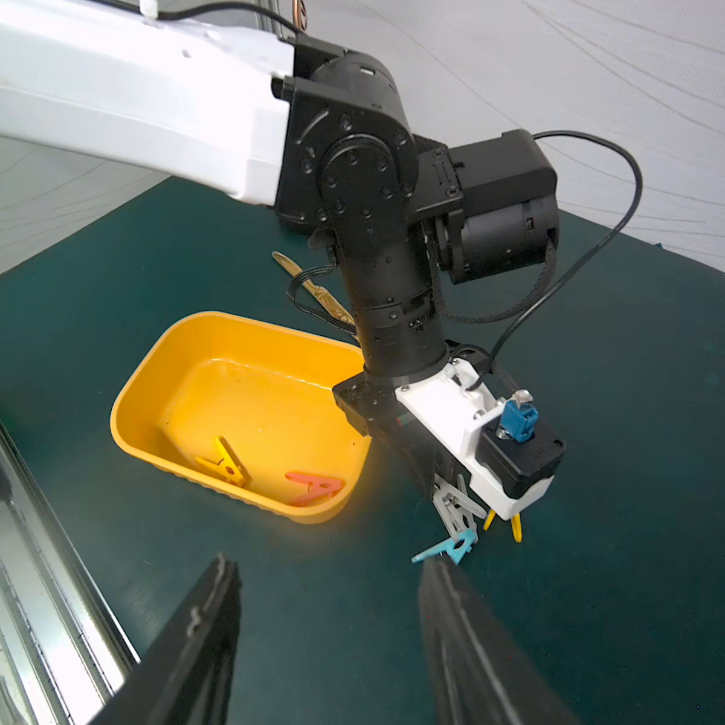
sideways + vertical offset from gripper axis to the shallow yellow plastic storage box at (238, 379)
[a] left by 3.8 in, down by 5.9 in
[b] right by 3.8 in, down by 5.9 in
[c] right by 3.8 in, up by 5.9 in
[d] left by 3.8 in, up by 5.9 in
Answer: a
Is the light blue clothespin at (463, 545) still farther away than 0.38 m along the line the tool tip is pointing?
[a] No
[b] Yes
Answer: a
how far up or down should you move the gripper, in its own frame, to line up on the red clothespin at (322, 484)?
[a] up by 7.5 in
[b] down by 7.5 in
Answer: b
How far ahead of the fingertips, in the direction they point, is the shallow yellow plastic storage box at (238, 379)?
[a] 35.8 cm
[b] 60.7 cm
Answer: a
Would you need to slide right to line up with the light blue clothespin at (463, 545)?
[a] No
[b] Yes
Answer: b
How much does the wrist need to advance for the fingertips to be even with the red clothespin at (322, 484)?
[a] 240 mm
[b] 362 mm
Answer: a
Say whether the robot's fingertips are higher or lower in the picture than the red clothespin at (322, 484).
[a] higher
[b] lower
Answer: b
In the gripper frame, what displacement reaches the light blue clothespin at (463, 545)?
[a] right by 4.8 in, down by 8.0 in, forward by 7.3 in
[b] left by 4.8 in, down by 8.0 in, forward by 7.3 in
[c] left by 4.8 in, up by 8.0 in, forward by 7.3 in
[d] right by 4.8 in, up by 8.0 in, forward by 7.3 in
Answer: a
